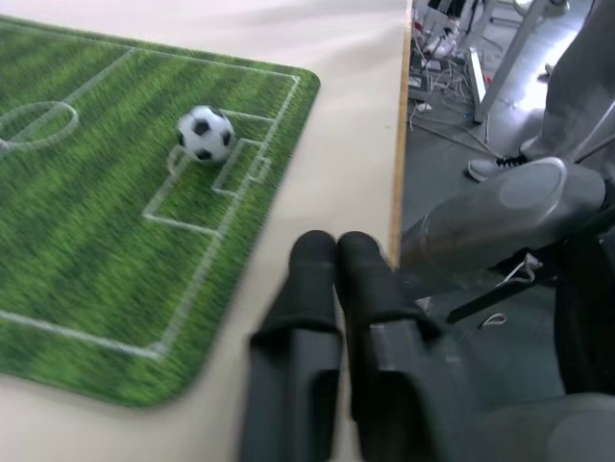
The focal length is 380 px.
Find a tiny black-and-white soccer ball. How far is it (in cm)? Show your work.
Position in the image: (206, 137)
Opposite edges: (205, 106), (205, 163)
Size in pixels = 163 - 106 = 57 px
True size: about 2.4 cm
Depth = focal length * true size / size in pixels = 380 * 2.4 / 57 = 16.0 cm
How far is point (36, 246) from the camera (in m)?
0.127
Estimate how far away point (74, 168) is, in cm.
15.5
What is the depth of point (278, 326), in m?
0.070
